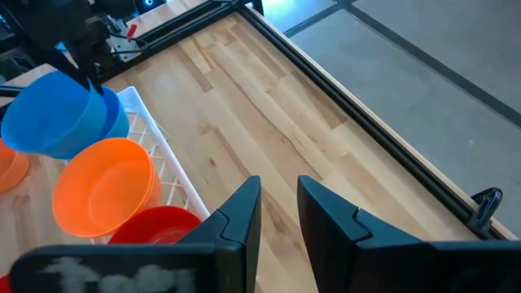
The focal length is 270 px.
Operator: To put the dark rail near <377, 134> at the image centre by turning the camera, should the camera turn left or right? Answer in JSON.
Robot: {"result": "right"}
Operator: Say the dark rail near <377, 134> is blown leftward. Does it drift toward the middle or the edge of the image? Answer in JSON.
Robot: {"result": "the middle"}
